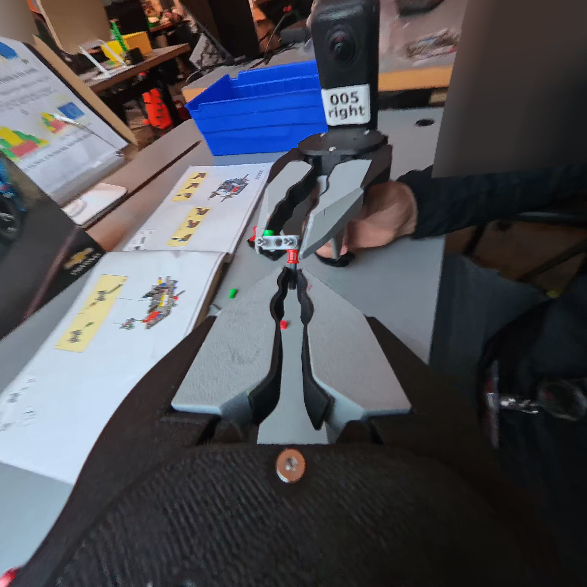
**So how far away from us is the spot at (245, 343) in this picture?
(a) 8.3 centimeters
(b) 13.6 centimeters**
(a)

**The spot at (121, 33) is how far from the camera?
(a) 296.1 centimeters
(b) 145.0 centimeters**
(a)

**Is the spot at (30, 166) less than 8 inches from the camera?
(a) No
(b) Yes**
(a)

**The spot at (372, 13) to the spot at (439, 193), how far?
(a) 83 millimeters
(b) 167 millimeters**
(b)

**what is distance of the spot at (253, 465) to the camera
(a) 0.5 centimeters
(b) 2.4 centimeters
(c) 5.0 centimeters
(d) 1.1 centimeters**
(c)

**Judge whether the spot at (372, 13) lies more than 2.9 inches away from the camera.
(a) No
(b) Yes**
(b)

